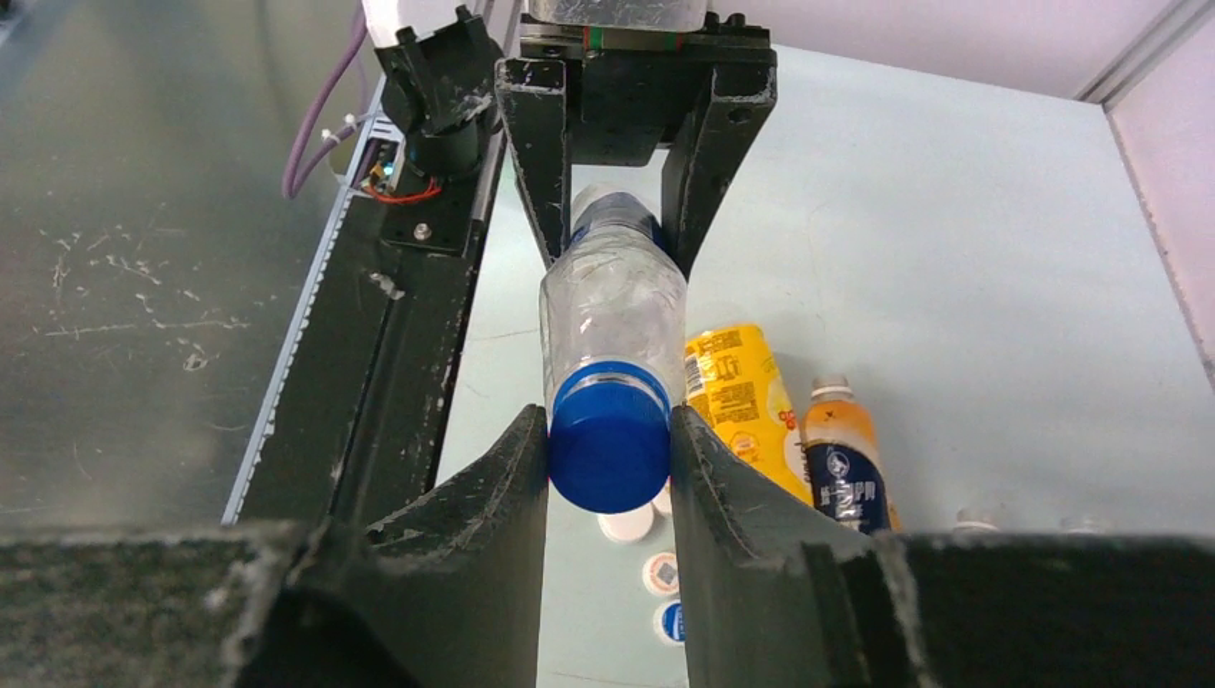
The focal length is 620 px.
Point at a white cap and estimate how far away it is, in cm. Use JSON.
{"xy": [622, 533], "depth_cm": 44.1}
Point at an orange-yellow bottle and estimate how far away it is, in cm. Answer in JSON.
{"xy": [846, 479], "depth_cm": 43.3}
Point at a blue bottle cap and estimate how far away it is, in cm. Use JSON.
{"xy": [609, 436], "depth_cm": 13.5}
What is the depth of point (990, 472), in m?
0.514
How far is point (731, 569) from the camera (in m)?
0.071
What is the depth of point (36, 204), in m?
0.499
